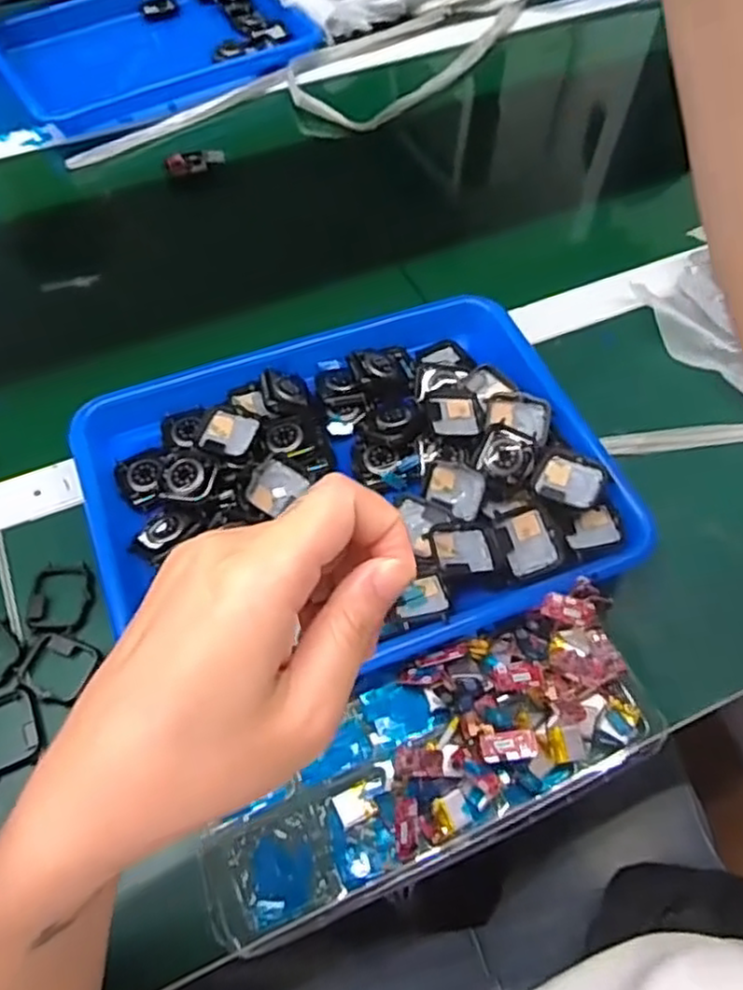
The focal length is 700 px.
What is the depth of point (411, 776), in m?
0.369
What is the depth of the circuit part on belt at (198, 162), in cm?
67.6
